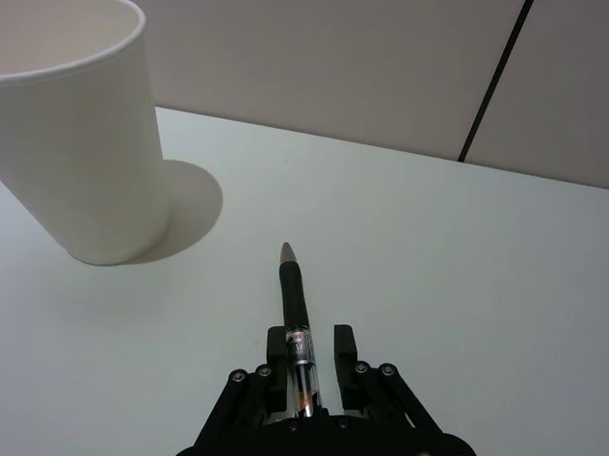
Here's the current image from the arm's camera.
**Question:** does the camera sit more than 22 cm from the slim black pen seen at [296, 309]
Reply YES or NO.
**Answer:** NO.

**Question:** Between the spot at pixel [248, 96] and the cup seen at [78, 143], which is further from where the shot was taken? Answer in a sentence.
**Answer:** The more distant is the spot at pixel [248, 96].

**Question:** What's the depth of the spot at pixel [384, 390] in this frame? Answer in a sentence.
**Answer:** That's 14.3 cm.

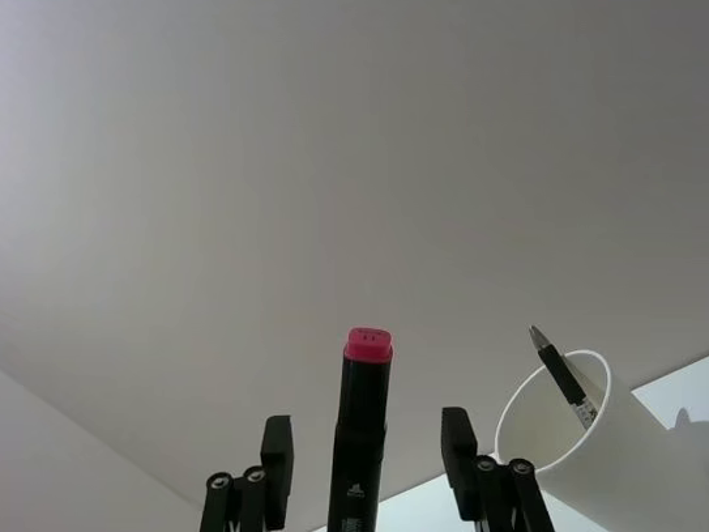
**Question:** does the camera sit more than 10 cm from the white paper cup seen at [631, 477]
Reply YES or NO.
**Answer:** YES.

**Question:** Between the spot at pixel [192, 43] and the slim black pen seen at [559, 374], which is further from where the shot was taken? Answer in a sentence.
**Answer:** The more distant is the spot at pixel [192, 43].

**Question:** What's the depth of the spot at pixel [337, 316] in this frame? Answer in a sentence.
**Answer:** That's 50.7 cm.

